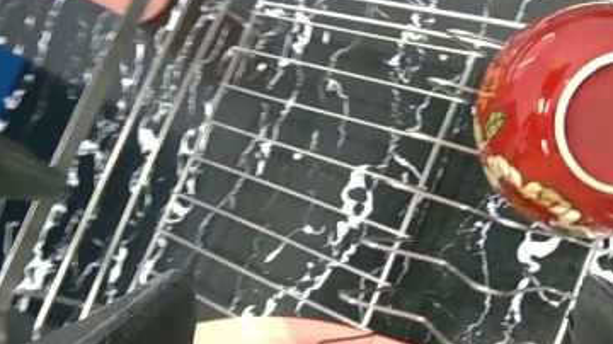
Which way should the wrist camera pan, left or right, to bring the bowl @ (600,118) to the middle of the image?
Right

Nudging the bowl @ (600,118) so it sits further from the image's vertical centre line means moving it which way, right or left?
Right

